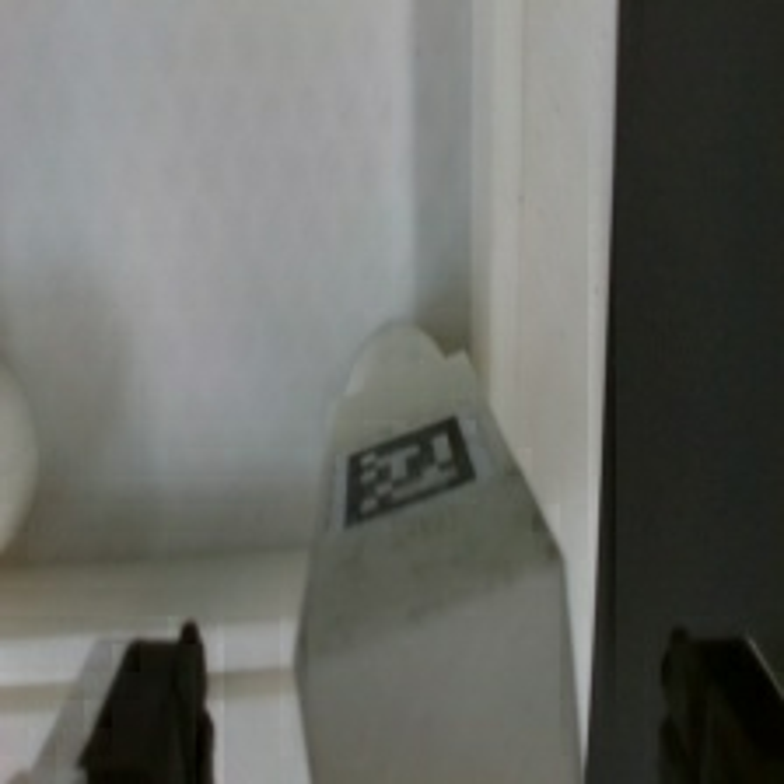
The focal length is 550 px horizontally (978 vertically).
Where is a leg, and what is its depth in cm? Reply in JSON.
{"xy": [439, 596], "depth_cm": 6.5}
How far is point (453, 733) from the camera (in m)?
0.066
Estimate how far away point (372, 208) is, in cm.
14.6
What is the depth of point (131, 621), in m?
0.139
